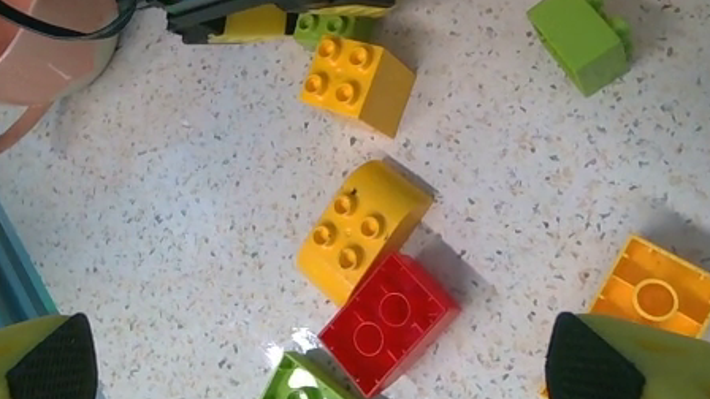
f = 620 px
**From what you can see on screen, is the red brick near (389, 320) up or down from the curved yellow brick near (360, 228)?**
Down.

**Given that the green block near (579, 35) won't move, must the curved yellow brick near (360, 228) go left or right to reach it?**
Right.

**Tell me the move, in the camera's own directions (left/right, up/down, forward/back), that brings the red brick near (389, 320) to where the yellow two-by-two brick near (357, 83) is. Measure in cm. A rough figure will do.**
1cm to the left, 9cm up, 2cm forward.

**Seen in this image, does the orange brick near (658, 287) lie left or right of the gripper?**
Right.

